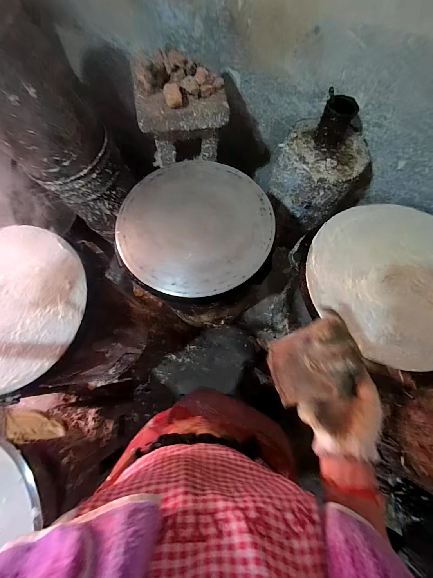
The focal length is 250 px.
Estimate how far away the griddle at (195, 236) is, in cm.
60.5
